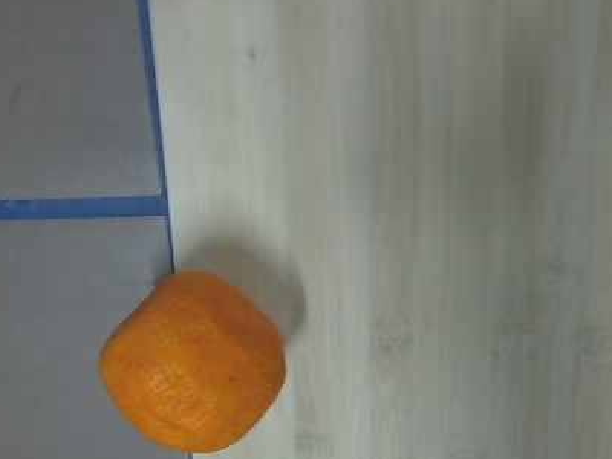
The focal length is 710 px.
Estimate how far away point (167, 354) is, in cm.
27.6
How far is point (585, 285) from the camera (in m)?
0.325
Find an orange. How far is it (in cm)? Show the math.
Position in the image: (193, 369)
Endpoints: (137, 427), (253, 305)
Apparent size = sqrt((253 - 137)^2 + (427 - 305)^2) = 168 px
Real size: about 6.8 cm
Depth = focal length * real size / apparent size = 710 * 6.8 / 168 = 28.7 cm
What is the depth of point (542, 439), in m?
0.348
